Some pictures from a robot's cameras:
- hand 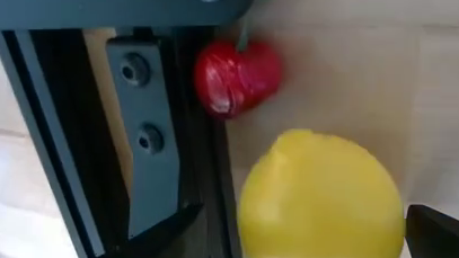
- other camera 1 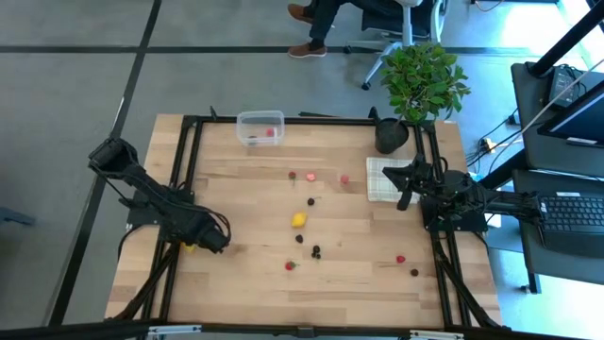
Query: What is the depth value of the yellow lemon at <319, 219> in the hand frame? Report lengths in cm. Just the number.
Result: 9
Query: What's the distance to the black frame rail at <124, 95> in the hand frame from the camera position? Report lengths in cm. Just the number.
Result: 10
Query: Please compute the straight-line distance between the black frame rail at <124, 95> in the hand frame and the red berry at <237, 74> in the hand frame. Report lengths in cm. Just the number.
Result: 3
